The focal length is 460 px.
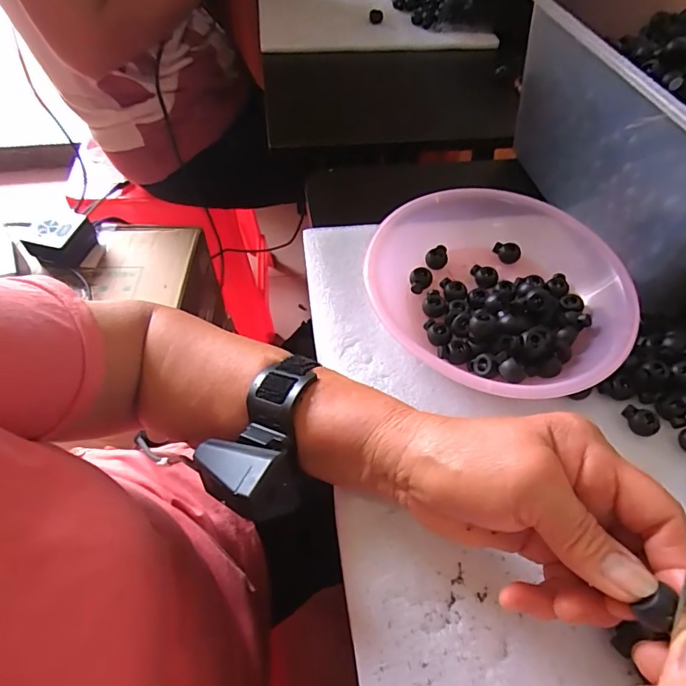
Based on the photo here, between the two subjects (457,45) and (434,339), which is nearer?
(434,339)

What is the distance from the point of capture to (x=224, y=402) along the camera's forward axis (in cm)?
29.0

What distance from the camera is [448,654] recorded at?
23.9cm

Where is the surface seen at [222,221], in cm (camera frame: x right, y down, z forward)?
(-23.2, -23.6, 89.5)

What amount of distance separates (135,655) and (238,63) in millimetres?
884

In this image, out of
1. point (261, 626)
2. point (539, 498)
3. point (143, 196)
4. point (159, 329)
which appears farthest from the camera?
point (143, 196)

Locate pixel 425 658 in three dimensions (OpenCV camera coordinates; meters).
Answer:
(0.042, 0.162, 0.237)

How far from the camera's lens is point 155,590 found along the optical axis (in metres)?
0.242

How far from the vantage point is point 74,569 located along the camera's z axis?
0.203m

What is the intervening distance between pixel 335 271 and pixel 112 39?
1.681 feet

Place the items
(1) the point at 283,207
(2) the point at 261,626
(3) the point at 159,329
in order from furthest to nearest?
(1) the point at 283,207, (2) the point at 261,626, (3) the point at 159,329

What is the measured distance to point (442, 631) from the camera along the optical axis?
0.804 feet

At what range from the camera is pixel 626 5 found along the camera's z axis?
436 mm

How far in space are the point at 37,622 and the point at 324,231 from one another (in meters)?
0.324

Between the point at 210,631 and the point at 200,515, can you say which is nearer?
the point at 210,631

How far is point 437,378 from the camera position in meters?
0.330

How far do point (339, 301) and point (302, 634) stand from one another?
60.4cm

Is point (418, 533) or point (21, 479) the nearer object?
point (21, 479)

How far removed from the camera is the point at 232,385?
0.949 ft

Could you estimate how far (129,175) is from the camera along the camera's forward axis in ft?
2.569

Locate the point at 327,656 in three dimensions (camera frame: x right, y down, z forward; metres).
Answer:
(-0.023, 0.475, 0.700)

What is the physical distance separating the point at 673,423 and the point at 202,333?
324 mm

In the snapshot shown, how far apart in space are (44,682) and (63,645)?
0.041ft
